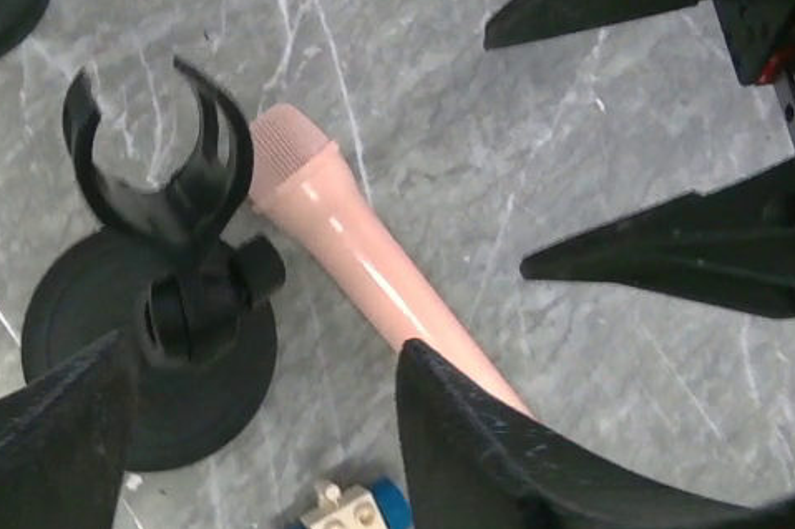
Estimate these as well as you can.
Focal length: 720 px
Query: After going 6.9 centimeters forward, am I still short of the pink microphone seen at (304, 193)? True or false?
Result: true
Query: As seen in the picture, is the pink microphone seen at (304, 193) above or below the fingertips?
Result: above
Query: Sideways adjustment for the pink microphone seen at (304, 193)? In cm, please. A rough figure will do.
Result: right by 1
